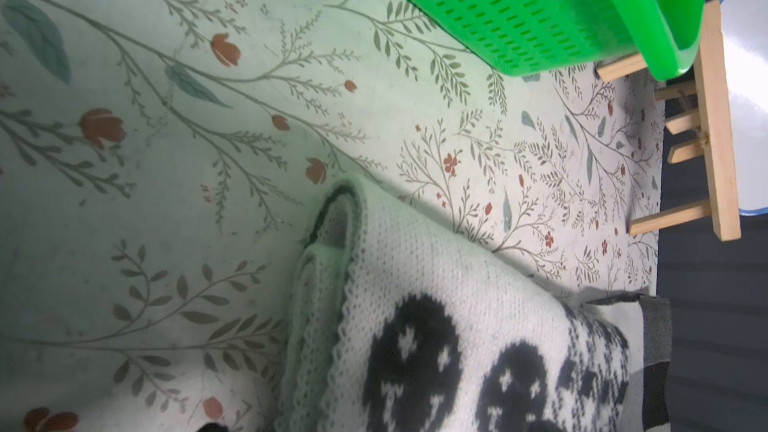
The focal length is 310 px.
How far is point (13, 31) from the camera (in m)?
0.091
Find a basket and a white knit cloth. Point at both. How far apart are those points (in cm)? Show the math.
Basket: at (533, 28), depth ≈ 16.8 cm
White knit cloth: at (437, 352), depth ≈ 12.4 cm
Gap across the image ≈ 16.3 cm
Depth gap = 16.8 − 12.4 = 4.4 cm
Total distance = √(gap across the image² + depth gap²) = √(16.3² + 4.4²) = 16.9 cm
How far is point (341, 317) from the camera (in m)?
0.101
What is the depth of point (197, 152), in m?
0.119
